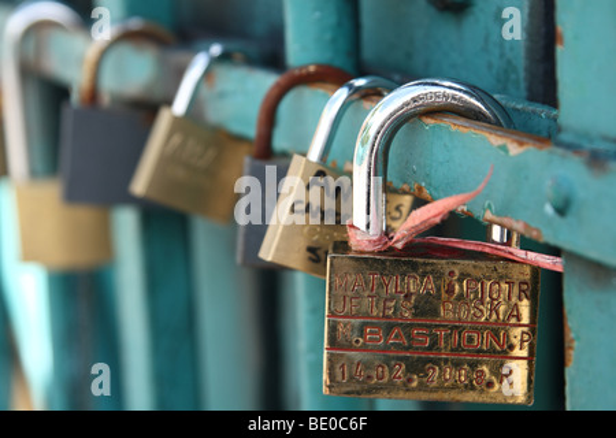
the red ribbon at <434, 219> z-depth = 13 in
farther-by the blurred padlock at <270, 163> vs the padlock at <425, 288> = 3 in
viewer distance to the padlock shackle at <393, 123> = 14 in
the spot at pixel <117, 78> depth value = 23 in
nearer item, the spot at pixel <464, 285> vs the spot at pixel <256, 185> = the spot at pixel <464, 285>
real distance the blurred padlock at <270, 163> to the padlock at <425, 288> = 4 in
the spot at pixel <229, 103> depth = 19 in
